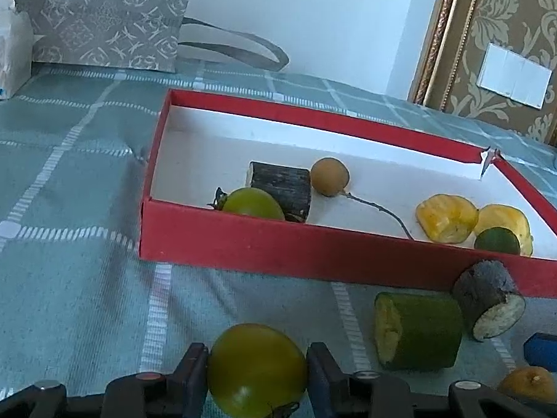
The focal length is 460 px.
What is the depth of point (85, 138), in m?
0.329
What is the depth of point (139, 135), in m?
0.350
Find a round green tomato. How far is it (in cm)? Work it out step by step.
Pixel: (253, 204)
Opposite edges: (226, 197), (279, 207)
Span in the image = sqrt((279 - 226)^2 + (207 - 197)^2) = 54 px
True span: about 2.7 cm
Distance from the camera = focal length * true span / span in the image = 460 * 2.7 / 54 = 23.0 cm
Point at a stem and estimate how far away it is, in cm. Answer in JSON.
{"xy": [381, 208], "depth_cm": 32.8}
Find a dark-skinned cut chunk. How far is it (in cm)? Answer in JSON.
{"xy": [280, 189], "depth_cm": 25.0}
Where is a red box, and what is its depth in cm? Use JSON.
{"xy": [360, 260], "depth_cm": 23.4}
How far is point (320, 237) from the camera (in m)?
0.222
